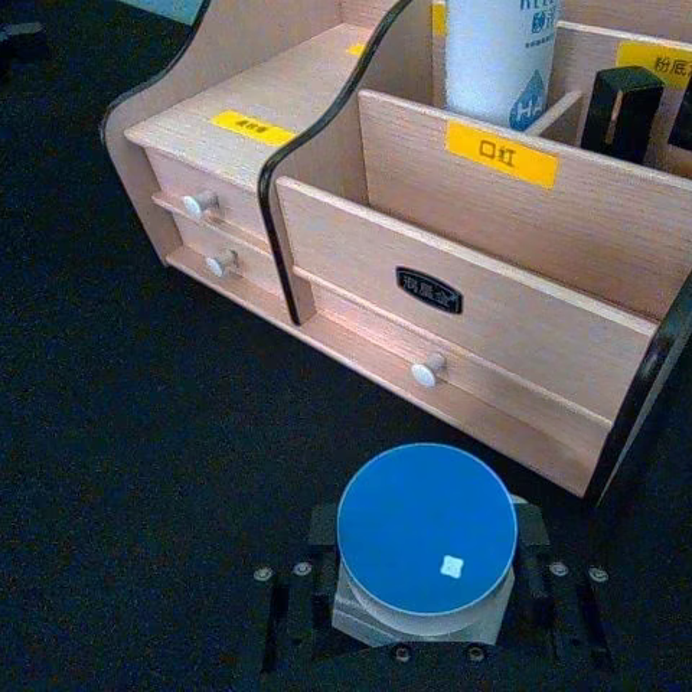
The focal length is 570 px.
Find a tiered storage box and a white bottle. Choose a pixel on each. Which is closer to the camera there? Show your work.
Tiered storage box: at (519, 276), depth ≈ 18.7 cm
White bottle: at (500, 56), depth ≈ 21.6 cm
Depths: 18.7 < 21.6
Answer: tiered storage box
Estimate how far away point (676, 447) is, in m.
0.24
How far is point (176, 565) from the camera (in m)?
0.22
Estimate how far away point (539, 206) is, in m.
0.23
